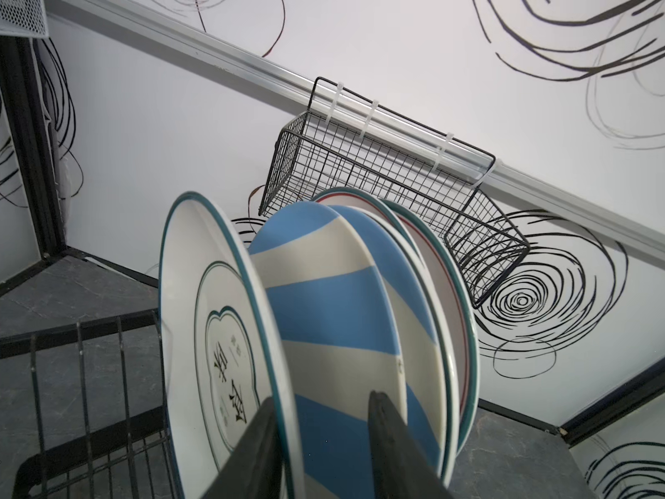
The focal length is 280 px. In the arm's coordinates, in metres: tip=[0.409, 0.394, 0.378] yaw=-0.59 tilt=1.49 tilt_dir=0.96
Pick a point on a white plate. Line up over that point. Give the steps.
White plate: at (203, 329)
Spot straight below the gripper: (309, 446)
Error right in the picture ≈ -0.062 m
Error up in the picture ≈ 0.064 m
Picture right, in the arm's axes = (cos(yaw), sin(yaw)) = (cos(-0.59), sin(-0.59)) = (0.831, -0.556)
Picture up, in the arm's axes = (-sin(yaw), cos(yaw)) = (0.556, 0.831)
Move = error right × picture right + error up × picture up = -0.062 × (0.831, -0.556) + 0.064 × (0.556, 0.831) = (-0.016, 0.088) m
Target = tip + move = (0.409, 0.394) + (-0.016, 0.088) = (0.393, 0.482) m
Length of the move = √((-0.016)² + 0.088²) = 0.089 m
Lined up before the move (within 0.02 m)? 0.089 ≥ 0.02, so no
